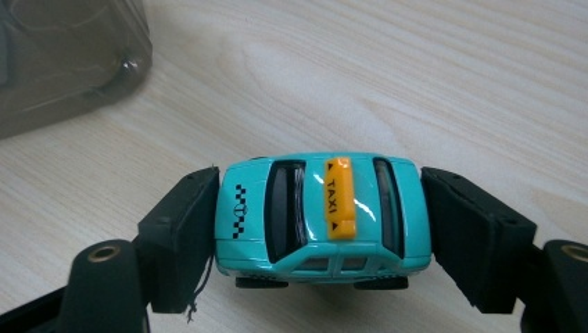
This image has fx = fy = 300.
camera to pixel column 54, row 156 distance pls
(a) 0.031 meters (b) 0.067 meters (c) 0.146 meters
c
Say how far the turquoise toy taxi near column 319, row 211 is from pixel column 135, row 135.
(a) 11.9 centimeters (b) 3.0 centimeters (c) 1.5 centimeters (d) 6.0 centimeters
a
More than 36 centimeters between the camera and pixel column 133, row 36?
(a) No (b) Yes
a
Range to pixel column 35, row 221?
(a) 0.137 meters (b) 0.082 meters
a
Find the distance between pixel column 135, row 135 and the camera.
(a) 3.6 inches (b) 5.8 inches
b
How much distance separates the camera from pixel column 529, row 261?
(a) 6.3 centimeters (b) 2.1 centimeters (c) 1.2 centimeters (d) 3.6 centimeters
a
